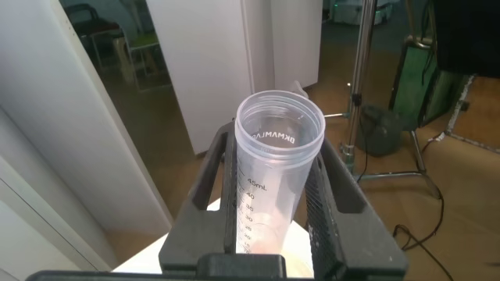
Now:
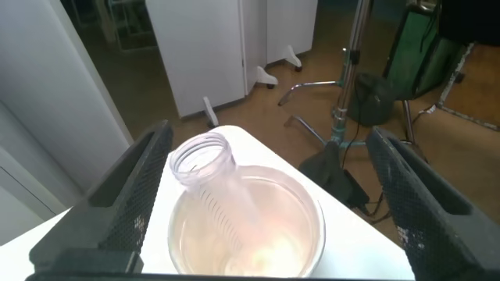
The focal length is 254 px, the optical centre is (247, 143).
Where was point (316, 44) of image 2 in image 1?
[321, 76]
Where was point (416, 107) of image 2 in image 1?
[425, 135]
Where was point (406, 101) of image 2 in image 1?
[413, 131]
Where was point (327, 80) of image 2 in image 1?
[334, 112]
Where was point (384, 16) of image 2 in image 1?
[386, 46]
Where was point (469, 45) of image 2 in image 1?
[469, 76]
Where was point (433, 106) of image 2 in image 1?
[442, 134]
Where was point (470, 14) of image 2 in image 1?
[465, 50]
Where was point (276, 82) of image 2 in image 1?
hidden
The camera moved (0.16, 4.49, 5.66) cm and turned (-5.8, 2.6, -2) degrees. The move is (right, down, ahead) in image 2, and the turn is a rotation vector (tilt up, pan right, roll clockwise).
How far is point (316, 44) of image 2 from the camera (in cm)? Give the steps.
Same point in image 1: (321, 76)
Lens distortion: small
With the camera's turn undone = (321, 76) rotated by (5.8, -2.6, 2) degrees = (314, 51)
Shift in y = 51 - 44 = 7 px, too small to triangulate
Estimated depth ≈ 203.6 cm
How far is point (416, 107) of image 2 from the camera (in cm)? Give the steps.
Same point in image 1: (425, 135)
Lens distortion: small
With the camera's turn undone = (425, 135) rotated by (5.8, -2.6, 2) degrees = (410, 116)
Shift in y = 116 - 107 = 9 px, too small to triangulate
Estimated depth ≈ 140.2 cm
